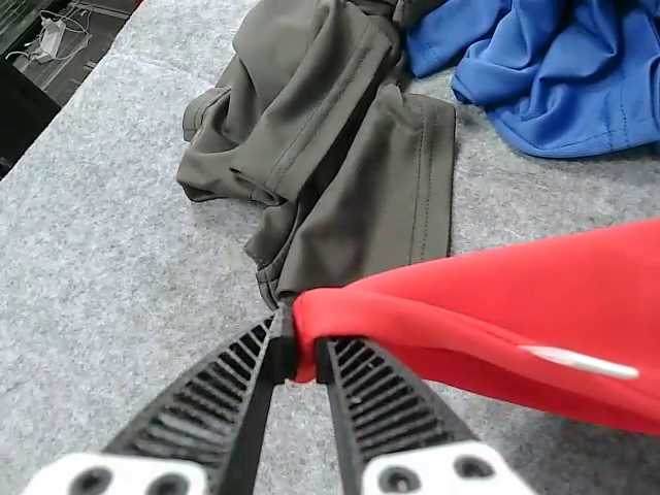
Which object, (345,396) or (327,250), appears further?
(327,250)

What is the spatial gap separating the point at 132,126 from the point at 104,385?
0.183m

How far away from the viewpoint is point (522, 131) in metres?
0.229

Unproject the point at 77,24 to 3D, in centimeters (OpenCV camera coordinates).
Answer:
(-87.4, -79.8, 170.7)

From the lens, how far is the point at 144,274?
0.903 feet

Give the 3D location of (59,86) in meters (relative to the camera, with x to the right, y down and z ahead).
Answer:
(-0.872, -0.531, 1.584)

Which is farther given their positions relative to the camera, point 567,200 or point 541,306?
point 567,200

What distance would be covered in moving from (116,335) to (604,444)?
0.237 metres

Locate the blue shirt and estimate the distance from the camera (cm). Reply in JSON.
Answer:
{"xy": [558, 71], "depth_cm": 22.6}

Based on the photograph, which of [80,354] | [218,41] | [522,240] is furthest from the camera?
[218,41]

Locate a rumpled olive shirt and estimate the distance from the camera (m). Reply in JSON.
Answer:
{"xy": [331, 133], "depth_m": 0.241}

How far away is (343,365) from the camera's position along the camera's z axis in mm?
108

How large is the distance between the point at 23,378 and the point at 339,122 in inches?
9.07

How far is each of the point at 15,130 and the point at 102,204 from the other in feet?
3.441

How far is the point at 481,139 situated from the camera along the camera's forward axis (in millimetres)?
243

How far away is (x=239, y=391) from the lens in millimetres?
98

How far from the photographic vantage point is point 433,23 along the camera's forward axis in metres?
0.265

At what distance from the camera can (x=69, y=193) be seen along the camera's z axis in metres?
0.328

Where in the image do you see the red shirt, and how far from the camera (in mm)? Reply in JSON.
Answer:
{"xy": [496, 309], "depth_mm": 130}

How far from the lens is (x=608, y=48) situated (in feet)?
0.716
